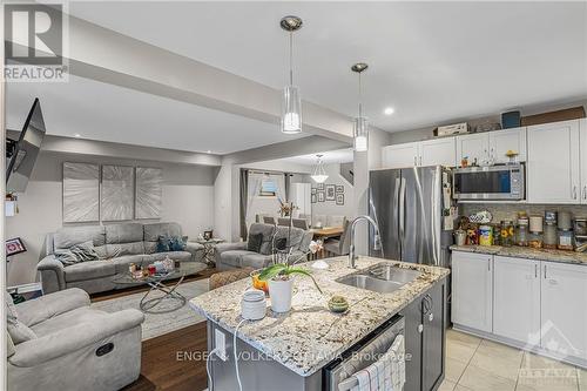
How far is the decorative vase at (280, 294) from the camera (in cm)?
141.4
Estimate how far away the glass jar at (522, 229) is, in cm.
321.5
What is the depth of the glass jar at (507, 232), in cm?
330.2
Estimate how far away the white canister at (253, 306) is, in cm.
133.0
